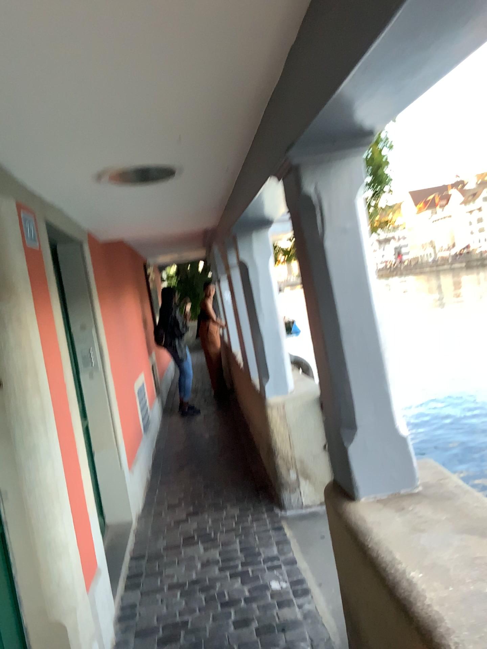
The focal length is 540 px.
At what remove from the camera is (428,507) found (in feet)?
5.19

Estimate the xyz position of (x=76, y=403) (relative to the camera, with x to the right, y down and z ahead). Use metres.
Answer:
(-0.76, 0.39, 2.45)

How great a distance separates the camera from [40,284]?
2.20 meters

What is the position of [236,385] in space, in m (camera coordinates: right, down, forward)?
(-0.05, 0.58, 4.59)

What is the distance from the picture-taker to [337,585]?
2266 millimetres

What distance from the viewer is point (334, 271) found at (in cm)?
172

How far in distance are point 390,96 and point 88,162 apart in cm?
127

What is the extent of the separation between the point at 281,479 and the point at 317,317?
2114 mm

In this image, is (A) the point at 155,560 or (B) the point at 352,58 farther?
(A) the point at 155,560

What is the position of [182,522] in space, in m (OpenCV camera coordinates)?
(-0.39, 1.35, 3.54)

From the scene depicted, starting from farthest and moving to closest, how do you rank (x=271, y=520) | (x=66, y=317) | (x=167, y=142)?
(x=271, y=520) > (x=66, y=317) > (x=167, y=142)

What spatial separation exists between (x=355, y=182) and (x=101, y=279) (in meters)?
2.69

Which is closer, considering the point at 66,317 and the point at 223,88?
the point at 223,88

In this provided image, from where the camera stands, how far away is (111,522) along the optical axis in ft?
11.4

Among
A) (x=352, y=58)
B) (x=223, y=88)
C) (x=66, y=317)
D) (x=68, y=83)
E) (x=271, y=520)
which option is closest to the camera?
(x=352, y=58)

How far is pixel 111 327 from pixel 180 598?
213 centimetres

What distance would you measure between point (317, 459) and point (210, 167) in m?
2.05

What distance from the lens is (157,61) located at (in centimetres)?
137

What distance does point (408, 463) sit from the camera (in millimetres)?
1760

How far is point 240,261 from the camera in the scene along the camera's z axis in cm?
361

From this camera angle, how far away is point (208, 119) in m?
1.88

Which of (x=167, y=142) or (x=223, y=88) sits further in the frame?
(x=167, y=142)

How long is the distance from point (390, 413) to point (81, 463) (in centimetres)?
142
